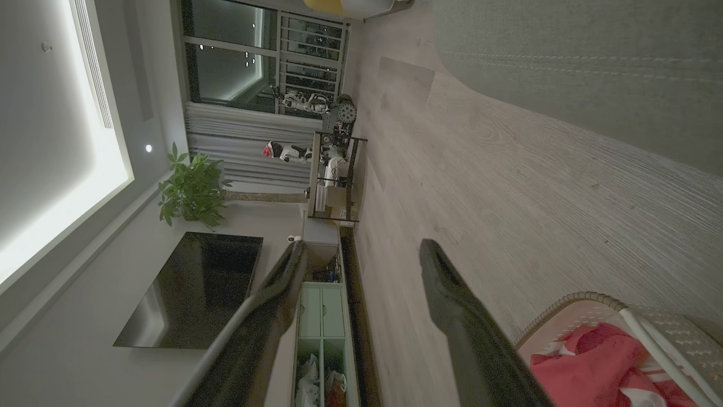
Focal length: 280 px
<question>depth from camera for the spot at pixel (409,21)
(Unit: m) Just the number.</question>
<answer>1.606</answer>
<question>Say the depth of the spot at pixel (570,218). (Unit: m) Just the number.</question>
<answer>0.532</answer>
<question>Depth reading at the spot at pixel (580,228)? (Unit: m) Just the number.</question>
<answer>0.510</answer>
